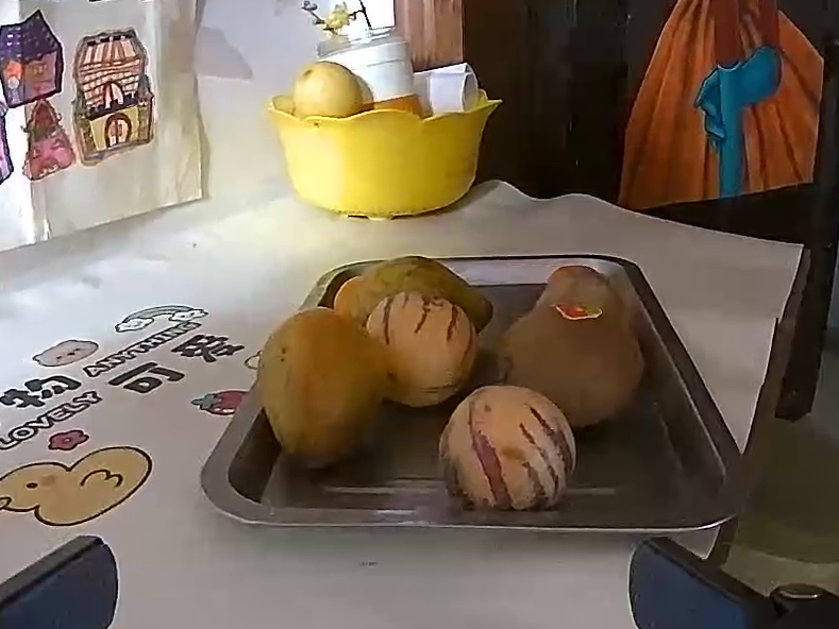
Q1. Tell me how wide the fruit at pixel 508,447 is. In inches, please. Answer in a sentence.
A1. The estimated width of the fruit at pixel 508,447 is 1.8 inches.

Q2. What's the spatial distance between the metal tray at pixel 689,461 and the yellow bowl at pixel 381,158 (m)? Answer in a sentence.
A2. The Euclidean distance from the metal tray at pixel 689,461 to the yellow bowl at pixel 381,158 measures 0.403 metres.

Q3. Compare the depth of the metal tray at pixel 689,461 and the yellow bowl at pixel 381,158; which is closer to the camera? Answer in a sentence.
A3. Depth-wise, of the metal tray at pixel 689,461 and the yellow bowl at pixel 381,158, the nearer is the metal tray.

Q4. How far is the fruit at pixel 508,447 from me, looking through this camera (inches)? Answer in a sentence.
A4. The fruit at pixel 508,447 sits 10.0 inches from the camera.

